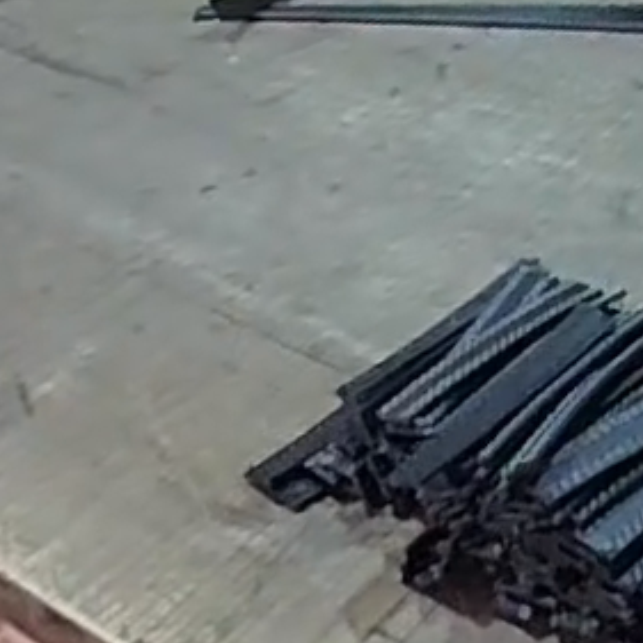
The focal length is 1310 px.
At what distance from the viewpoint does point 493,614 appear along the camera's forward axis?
0.36 metres

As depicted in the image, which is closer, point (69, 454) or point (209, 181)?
point (69, 454)

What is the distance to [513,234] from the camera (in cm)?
50.7

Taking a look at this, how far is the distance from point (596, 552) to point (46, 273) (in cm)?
24.5

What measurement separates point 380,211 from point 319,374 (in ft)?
0.34

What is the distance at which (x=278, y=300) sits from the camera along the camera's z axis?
0.48 metres

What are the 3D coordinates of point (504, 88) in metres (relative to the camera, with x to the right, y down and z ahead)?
(0.085, -0.108, 0.601)

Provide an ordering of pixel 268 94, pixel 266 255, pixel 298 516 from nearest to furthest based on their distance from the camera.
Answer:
pixel 298 516, pixel 266 255, pixel 268 94

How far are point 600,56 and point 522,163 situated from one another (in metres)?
0.12

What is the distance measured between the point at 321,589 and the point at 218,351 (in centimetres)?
11.4

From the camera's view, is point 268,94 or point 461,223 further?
point 268,94

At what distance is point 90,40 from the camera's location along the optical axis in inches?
25.63

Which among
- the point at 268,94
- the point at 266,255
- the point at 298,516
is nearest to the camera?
the point at 298,516

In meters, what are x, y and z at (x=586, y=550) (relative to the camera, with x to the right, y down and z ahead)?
(0.068, 0.059, 0.336)

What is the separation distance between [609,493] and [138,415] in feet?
0.53

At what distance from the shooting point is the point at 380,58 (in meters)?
0.63

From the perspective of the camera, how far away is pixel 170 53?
2.100ft

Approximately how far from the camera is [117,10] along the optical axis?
26.76 inches

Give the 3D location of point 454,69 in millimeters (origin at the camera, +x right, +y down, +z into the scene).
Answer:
(63, -120, 620)

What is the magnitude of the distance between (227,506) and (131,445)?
43 mm

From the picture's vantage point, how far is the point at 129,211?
0.53 m

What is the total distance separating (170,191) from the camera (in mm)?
544
